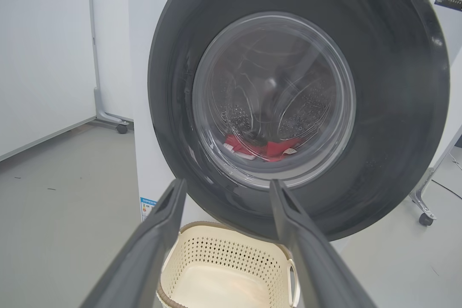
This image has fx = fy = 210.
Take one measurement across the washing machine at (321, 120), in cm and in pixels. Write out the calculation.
Actual span ≈ 51.2 cm
Edge pixels: (135, 120), (445, 120)
Span in pixels = 445 - 135 = 310 px
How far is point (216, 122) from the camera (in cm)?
46.1
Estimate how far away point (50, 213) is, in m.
0.614
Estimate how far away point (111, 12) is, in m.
0.898
